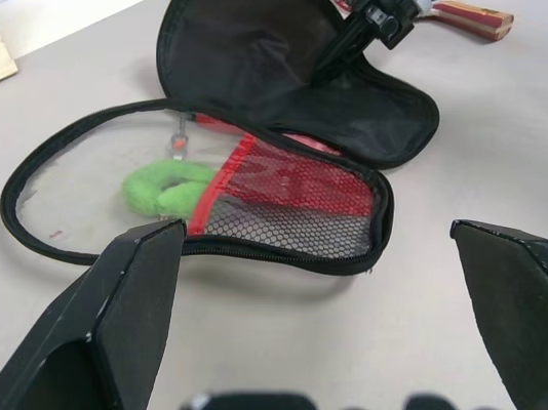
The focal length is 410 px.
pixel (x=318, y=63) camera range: 35.7 cm.
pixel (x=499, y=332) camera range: 8.2 cm.
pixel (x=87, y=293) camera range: 6.5 cm.
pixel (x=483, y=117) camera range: 34.0 cm.
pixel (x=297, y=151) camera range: 30.3 cm.
